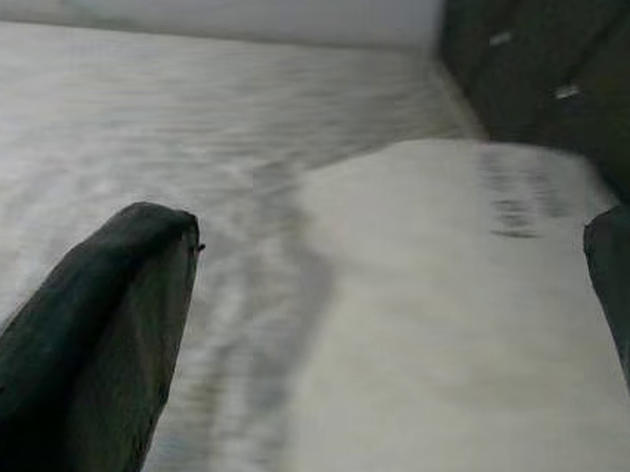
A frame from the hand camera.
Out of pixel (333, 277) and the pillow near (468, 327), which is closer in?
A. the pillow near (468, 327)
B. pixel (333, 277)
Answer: A.
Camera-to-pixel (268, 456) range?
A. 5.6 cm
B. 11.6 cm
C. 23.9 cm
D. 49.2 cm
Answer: D.
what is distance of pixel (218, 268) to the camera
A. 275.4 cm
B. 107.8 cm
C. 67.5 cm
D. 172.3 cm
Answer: C.
